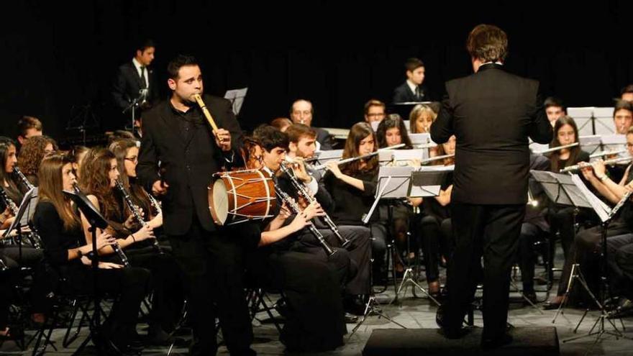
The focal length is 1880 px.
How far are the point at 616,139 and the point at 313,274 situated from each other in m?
5.08

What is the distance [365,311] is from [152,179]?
380cm

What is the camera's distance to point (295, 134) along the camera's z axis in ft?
44.3

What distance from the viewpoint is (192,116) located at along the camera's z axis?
9.52 meters

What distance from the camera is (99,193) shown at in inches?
463

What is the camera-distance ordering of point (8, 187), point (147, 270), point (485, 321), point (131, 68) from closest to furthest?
point (485, 321), point (147, 270), point (8, 187), point (131, 68)

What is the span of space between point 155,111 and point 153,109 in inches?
1.4

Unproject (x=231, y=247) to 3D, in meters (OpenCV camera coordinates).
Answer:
(-0.43, 0.35, 9.48)

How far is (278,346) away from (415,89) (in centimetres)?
1025

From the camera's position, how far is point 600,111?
677 inches

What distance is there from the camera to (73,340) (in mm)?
11711

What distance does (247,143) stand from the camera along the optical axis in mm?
10359

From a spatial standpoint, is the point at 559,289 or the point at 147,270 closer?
the point at 147,270

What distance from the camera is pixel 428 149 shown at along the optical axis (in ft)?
50.8

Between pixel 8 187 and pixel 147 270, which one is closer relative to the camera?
pixel 147 270

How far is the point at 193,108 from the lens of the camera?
377 inches

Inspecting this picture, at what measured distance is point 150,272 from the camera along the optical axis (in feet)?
36.9

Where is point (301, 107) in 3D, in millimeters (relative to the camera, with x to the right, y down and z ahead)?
(-148, -673, 17937)

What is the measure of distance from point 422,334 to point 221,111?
1666 millimetres

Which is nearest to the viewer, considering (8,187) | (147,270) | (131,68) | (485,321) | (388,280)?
(485,321)

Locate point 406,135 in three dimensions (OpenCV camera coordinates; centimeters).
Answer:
(75, -35, 1566)

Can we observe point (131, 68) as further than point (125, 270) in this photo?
Yes

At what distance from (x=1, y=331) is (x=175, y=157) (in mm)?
2784
